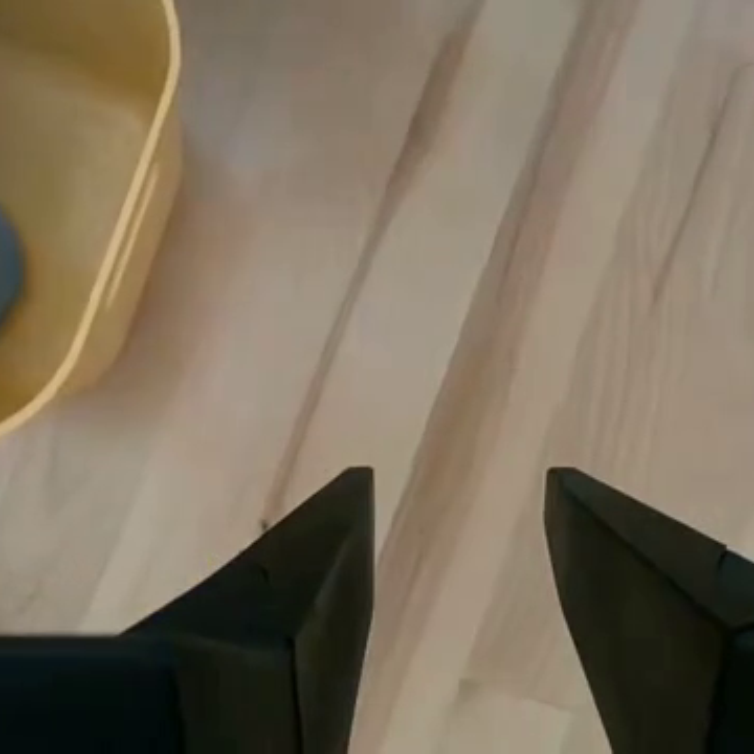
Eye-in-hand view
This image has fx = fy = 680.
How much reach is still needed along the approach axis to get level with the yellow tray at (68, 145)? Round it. 17cm.
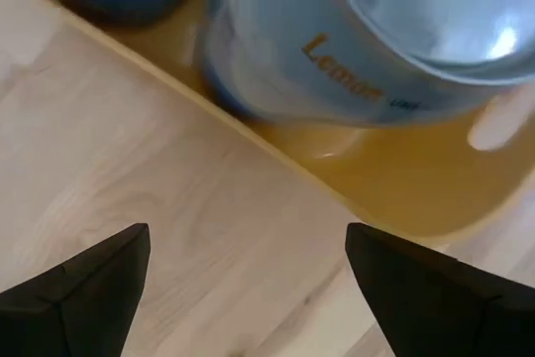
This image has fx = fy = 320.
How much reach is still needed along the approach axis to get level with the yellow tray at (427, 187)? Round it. 7cm.
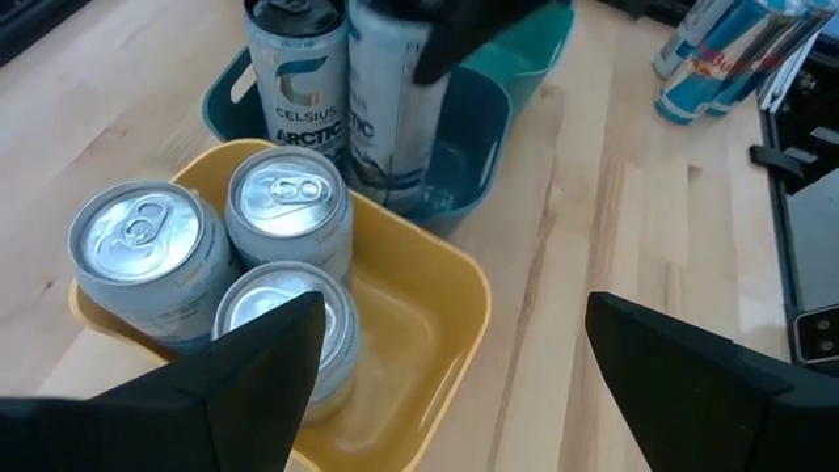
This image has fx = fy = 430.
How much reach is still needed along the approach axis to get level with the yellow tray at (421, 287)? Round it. 17cm.
